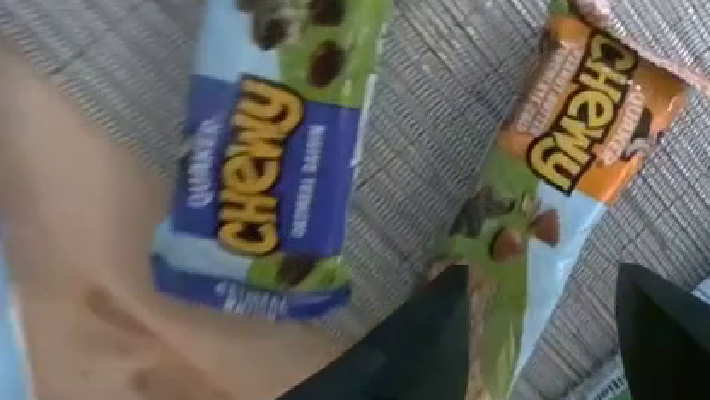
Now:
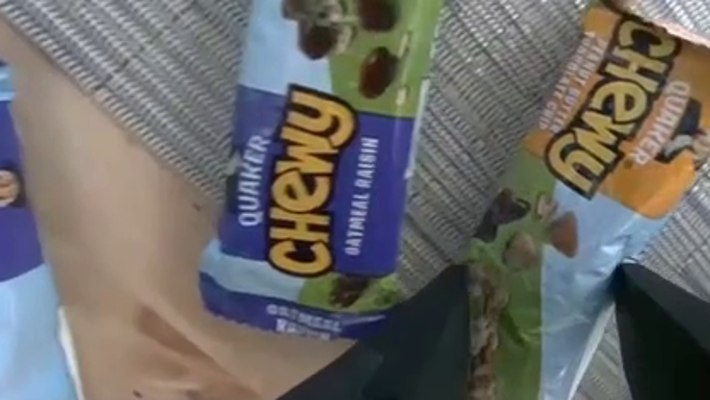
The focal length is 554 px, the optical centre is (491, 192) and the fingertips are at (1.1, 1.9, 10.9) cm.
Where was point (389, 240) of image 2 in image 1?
[335, 222]
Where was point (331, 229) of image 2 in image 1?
[279, 211]
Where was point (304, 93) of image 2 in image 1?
[255, 81]
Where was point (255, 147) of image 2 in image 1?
[206, 132]
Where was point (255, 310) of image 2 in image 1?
[204, 289]
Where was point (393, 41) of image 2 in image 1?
[340, 35]
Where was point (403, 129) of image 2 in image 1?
[349, 118]
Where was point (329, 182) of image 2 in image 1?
[278, 166]
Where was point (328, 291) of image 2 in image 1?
[275, 271]
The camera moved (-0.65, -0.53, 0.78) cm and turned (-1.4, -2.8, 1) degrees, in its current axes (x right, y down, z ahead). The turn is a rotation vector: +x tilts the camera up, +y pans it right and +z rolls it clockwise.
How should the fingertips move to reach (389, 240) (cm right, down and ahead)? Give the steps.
In image 1: (335, 222)
Lens distortion: small
With the camera's turn undone = (335, 222) rotated by (1.4, 2.8, -1) degrees = (364, 211)
Disparity in y = 211 - 240 = -29 px
Pixels from centre = 211 - 192 = 19 px
Depth = (focal length × move down - pixels from centre × move ahead) / disparity = (554 × (-0.53) - 19 × 0.78) / (-29) = (-293.62 - 14.82) / (-29) = -308.44 / (-29) = 10.6 cm
Right of the camera = (x - centre x) × depth / focal length = (389 - 491) × 10.6 / 554 = -2.0 cm
Down from the camera = (y - centre y) × depth / focal length = (240 - 192) × 10.6 / 554 = 0.9 cm
Offset = (right, down, depth) - fingertips = (-2.0, 0.9, 10.6) - (1.1, 1.9, 10.9) = (-3.1, -1.0, -0.3) cm
Between the fingers? maybe
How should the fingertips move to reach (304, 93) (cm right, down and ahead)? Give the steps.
In image 1: (255, 81)
Lens distortion: small
With the camera's turn undone = (255, 81) rotated by (1.4, 2.8, -1) degrees = (283, 73)
Disparity in x = 283 - 304 = -21 px
Pixels from centre = 283 - 491 = -208 px
Depth = (focal length × move right - pixels from centre × move ahead) / disparity = (554 × (-0.65) - (-208) × 0.78) / (-21) = (-360.1 - (-162.24)) / (-21) = -197.86 / (-21) = 9.4 cm
Right of the camera = (x - centre x) × depth / focal length = (304 - 491) × 9.4 / 554 = -3.2 cm
Down from the camera = (y - centre y) × depth / focal length = (93 - 192) × 9.4 / 554 = -1.7 cm
Offset = (right, down, depth) - fingertips = (-3.2, -1.7, 9.4) - (1.1, 1.9, 10.9) = (-4.3, -3.6, -1.5) cm
Between the fingers? no
